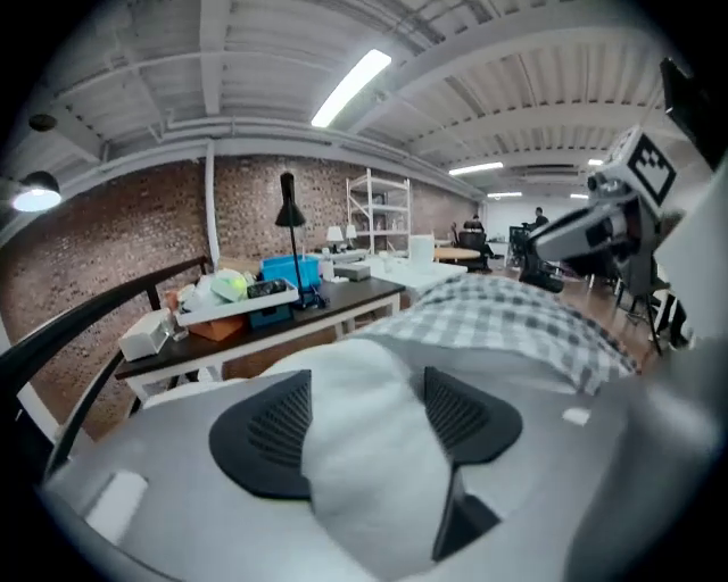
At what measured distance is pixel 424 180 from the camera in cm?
393.0

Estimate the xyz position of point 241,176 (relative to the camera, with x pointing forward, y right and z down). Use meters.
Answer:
(1.839, -1.773, -1.548)

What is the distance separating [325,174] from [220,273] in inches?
110.96

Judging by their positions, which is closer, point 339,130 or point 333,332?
point 333,332

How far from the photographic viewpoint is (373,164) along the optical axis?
118.15 inches

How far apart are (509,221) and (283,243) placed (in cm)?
645.0

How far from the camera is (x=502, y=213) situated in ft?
15.271

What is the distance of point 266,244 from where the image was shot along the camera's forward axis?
2278mm

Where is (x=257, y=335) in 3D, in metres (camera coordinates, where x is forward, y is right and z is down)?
(0.471, -0.344, 0.151)

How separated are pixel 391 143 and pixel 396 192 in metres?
1.070

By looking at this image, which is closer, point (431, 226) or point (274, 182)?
point (274, 182)

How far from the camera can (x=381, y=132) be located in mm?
2552

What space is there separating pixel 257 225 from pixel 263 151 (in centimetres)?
111.9

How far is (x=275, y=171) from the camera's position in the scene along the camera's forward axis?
2097 millimetres

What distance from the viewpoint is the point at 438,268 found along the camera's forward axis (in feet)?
3.699

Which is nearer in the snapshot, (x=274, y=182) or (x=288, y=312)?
(x=288, y=312)

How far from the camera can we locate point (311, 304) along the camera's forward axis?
2.137 ft

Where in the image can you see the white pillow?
(375,445)
